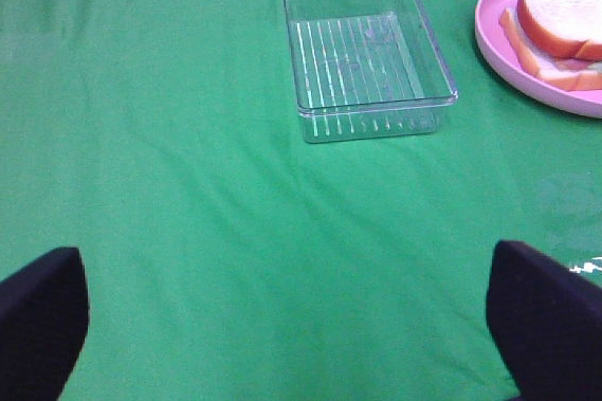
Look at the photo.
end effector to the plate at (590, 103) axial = 0.323 m
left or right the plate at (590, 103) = right
